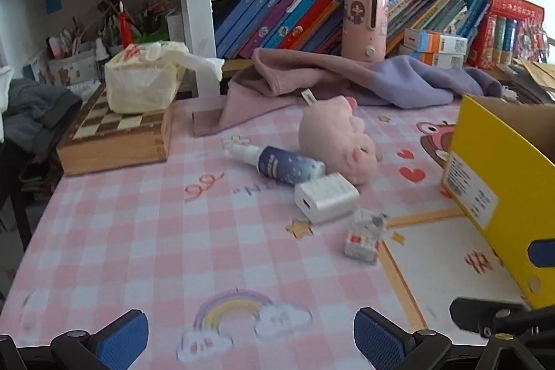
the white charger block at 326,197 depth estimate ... 32.9 cm
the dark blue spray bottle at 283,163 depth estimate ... 37.2 cm
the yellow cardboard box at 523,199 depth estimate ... 25.1 cm
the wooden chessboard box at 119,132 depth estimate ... 40.8 cm
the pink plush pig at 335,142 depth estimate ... 35.9 cm
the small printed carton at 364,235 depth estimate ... 30.6 cm
